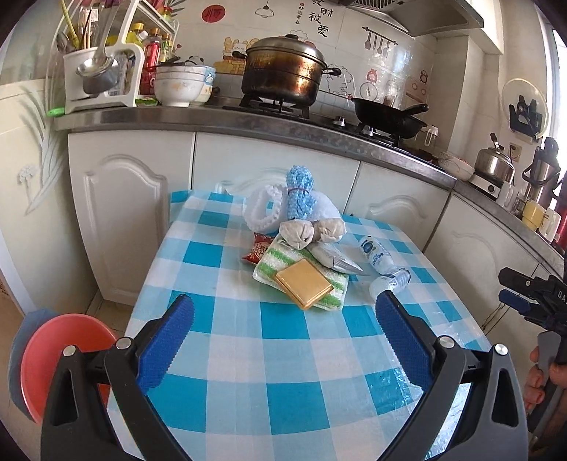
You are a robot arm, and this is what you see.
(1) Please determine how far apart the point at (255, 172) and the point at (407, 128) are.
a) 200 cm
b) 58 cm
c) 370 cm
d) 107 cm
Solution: b)
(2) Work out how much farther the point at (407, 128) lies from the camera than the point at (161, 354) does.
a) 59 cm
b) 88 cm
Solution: a)
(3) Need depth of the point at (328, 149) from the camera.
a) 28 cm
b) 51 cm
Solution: b)
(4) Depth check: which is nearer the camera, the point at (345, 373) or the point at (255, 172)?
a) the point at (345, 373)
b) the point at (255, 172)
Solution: a)
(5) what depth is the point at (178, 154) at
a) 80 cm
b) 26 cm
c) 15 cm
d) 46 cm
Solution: d)
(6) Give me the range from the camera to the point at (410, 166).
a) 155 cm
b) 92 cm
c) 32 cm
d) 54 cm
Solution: d)
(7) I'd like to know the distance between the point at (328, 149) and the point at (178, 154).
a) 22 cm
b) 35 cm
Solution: b)
